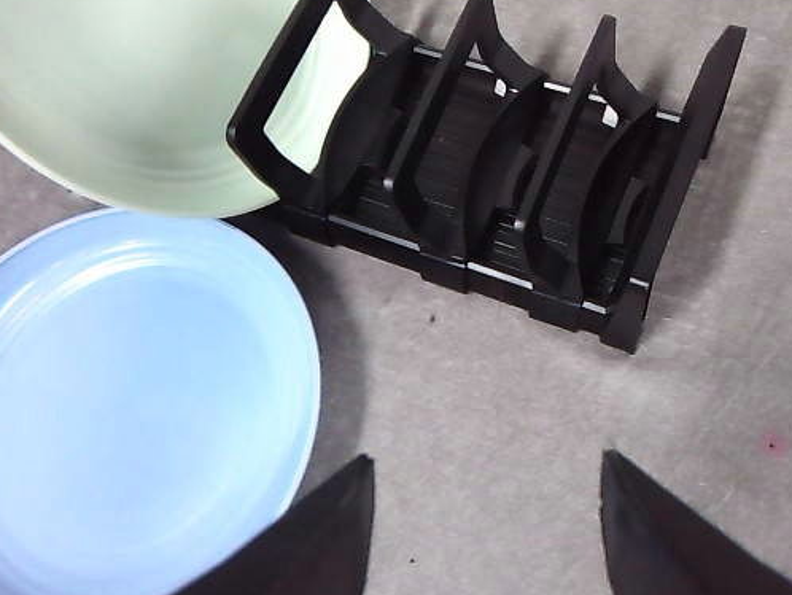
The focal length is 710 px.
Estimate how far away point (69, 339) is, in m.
0.350
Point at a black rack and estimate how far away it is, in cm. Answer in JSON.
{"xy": [441, 183], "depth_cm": 32.8}
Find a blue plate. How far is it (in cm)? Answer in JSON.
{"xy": [143, 355], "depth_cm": 34.4}
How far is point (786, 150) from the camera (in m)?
0.344
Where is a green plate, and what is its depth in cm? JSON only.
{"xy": [118, 40], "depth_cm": 31.4}
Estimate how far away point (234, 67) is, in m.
0.344
